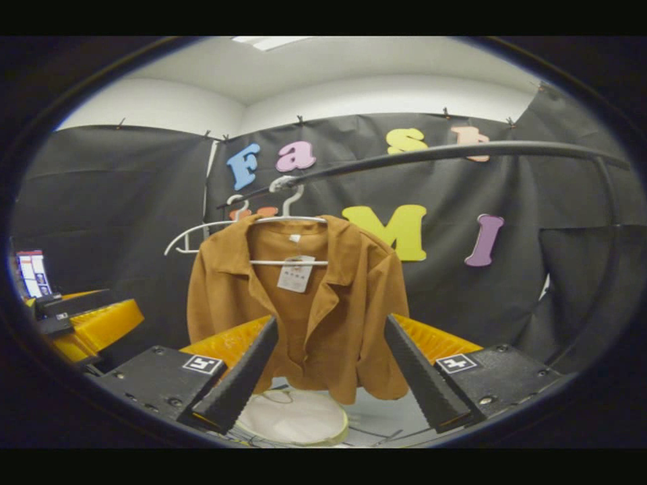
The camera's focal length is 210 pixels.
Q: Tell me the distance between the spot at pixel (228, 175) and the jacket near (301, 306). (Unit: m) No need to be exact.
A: Straight line: 1.06 meters.
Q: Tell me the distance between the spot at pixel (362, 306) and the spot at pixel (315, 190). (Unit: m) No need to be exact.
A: Straight line: 0.70 meters.
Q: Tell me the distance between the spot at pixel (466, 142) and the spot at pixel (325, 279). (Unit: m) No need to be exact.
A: Straight line: 0.92 meters.
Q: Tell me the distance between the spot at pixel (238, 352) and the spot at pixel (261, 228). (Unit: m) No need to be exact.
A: Straight line: 0.28 meters.
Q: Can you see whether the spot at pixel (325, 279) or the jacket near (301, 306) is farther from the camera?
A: That's the jacket near (301, 306).
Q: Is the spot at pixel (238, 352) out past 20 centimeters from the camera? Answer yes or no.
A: no
